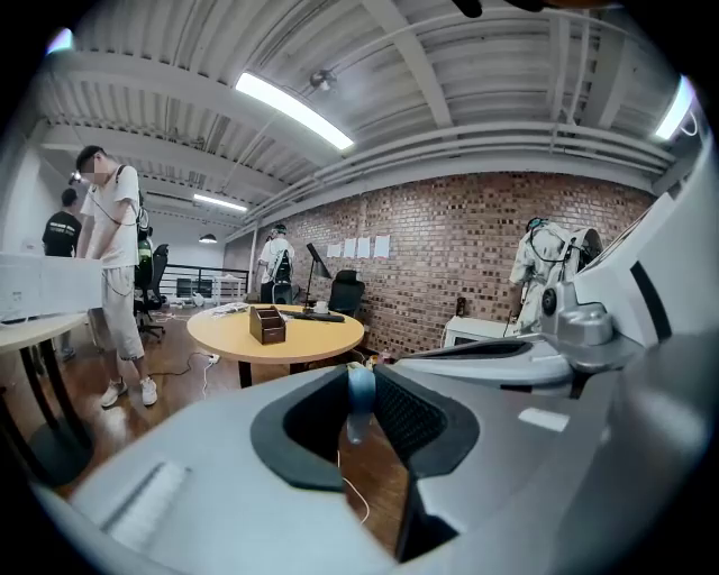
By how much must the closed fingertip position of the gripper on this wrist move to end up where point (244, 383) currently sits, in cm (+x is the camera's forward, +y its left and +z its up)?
(81.1, 79.2, -60.9)

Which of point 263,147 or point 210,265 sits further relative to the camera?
point 210,265

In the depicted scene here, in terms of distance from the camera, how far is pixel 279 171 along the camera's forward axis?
2865 millimetres

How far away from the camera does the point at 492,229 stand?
1497 mm

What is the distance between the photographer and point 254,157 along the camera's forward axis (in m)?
2.334

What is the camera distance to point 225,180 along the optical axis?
2359 millimetres

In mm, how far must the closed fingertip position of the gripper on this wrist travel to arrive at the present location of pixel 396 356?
2192

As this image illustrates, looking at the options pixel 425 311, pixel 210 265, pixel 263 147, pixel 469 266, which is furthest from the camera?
pixel 210 265

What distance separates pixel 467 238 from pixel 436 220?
43.1cm

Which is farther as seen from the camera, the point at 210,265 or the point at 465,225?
the point at 210,265

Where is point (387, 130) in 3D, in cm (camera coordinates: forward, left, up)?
(178.4, -35.5, 207.4)

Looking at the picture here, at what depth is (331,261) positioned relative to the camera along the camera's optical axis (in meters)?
2.838

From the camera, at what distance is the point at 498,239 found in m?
1.464

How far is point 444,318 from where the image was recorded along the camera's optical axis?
1.770 m

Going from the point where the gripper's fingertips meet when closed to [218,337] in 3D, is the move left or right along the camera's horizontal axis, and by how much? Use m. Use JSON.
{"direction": "left", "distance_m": 0.576}

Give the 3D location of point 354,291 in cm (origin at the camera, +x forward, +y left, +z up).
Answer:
(205.9, 7.3, -7.0)

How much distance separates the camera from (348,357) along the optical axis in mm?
2008

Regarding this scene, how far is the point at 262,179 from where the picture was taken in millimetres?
2879

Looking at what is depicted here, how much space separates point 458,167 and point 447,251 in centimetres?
111.3

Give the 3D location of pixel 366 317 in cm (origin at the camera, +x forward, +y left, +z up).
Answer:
(236.7, -9.0, -44.7)

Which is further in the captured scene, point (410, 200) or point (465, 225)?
point (410, 200)

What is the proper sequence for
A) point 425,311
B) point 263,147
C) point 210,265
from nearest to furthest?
point 425,311
point 263,147
point 210,265

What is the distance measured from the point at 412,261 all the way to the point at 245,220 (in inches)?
207.64

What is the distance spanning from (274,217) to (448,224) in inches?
172.72

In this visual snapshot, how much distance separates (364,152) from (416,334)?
7.880 feet

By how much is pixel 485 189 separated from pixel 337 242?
2240mm

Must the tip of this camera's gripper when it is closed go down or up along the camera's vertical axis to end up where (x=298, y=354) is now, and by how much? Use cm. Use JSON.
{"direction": "down", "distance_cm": 19.2}
